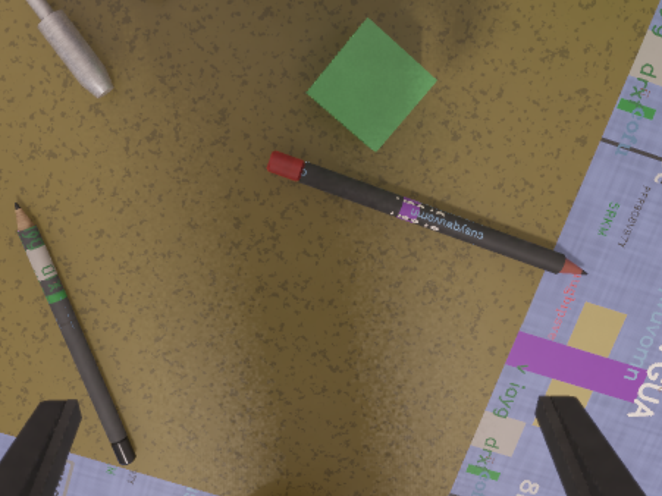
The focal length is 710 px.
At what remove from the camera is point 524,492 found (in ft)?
0.97

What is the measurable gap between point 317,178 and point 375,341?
2.73 inches

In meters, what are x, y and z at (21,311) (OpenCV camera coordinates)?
(-0.120, 0.025, 0.271)

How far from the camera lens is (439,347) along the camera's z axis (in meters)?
0.28

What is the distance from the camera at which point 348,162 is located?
0.871 feet

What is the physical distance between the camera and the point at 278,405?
284 millimetres

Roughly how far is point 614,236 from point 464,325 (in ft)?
0.21

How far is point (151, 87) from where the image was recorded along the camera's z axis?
10.10 inches

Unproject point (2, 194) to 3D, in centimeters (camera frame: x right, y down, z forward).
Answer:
(-12.2, -2.0, 26.2)

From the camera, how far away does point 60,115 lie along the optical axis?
0.843ft

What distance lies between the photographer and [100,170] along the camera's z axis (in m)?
0.26

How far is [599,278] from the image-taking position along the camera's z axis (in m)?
0.28

